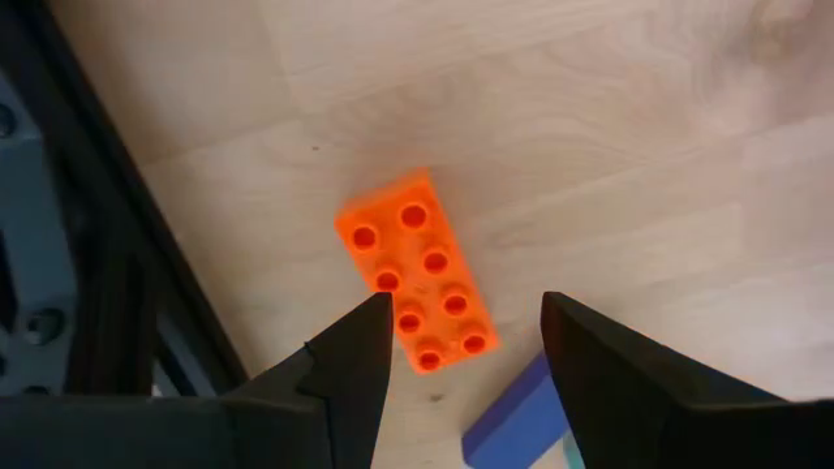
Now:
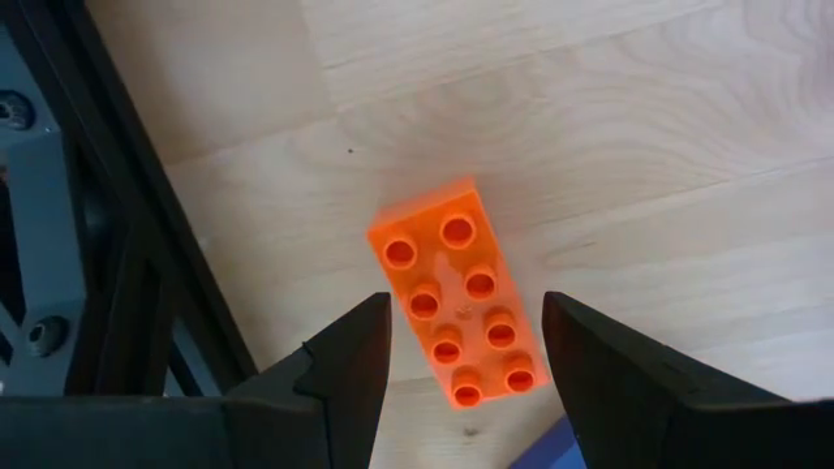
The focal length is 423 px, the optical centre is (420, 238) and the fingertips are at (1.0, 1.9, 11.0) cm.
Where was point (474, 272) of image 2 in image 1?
[429, 252]
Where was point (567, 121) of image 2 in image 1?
[506, 118]
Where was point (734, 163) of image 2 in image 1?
[647, 150]
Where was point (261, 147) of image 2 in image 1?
[232, 147]
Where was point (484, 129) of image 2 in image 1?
[433, 126]
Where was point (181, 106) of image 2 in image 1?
[152, 108]
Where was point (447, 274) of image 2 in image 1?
[406, 255]
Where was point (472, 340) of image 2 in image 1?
[431, 312]
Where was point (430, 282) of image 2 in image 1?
[392, 262]
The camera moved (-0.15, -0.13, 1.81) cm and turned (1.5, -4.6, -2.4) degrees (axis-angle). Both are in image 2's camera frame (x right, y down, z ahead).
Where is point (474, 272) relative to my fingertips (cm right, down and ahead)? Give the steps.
In image 1: (429, 252)
Lens distortion: small
Without the rotation = (429, 252) rotated by (-1.5, 4.6, 2.4) degrees = (462, 264)
Disparity in x = 462 - 474 = -12 px
Pixels from centre = 462 - 420 = 42 px
Depth = (focal length · move right - pixels from centre · move ahead) / disparity = (423 · (-0.15) - 42 · 1.81) / (-12) = (-63.45 - 76.02) / (-12) = -139.47 / (-12) = 11.6 cm
Right of the camera = (x - centre x) · depth / focal length = (474 - 420) · 11.6 / 423 = 1.5 cm
Down from the camera = (y - centre y) · depth / focal length = (272 - 238) · 11.6 / 423 = 0.9 cm
Offset = (right, down, depth) - fingertips = (1.5, 0.9, 11.6) - (1.0, 1.9, 11.0) = (0.5, -1.0, 0.6) cm
Between the fingers? maybe
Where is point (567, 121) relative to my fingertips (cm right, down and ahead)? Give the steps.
In image 1: (506, 118)
Lens distortion: small
Without the rotation = (506, 118) rotated by (-1.5, 4.6, 2.4) degrees = (546, 132)
Disparity in x = 546 - 567 = -21 px
Pixels from centre = 546 - 420 = 126 px
Depth = (focal length · move right - pixels from centre · move ahead) / disparity = (423 · (-0.15) - 126 · 1.81) / (-21) = (-63.45 - 228.06) / (-21) = -291.51 / (-21) = 13.9 cm
Right of the camera = (x - centre x) · depth / focal length = (567 - 420) · 13.9 / 423 = 4.8 cm
Down from the camera = (y - centre y) · depth / focal length = (121 - 238) · 13.9 / 423 = -3.8 cm
Offset = (right, down, depth) - fingertips = (4.8, -3.8, 13.9) - (1.0, 1.9, 11.0) = (3.8, -5.7, 2.9) cm
Between the fingers? no
